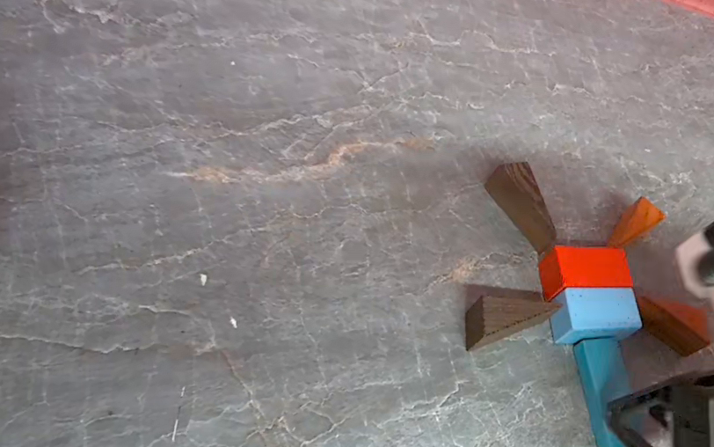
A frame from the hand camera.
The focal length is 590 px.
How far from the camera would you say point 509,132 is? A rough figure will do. 471 mm
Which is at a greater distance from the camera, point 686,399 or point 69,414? point 69,414
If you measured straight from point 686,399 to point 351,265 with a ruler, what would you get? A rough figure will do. 213 mm
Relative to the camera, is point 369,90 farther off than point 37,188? yes
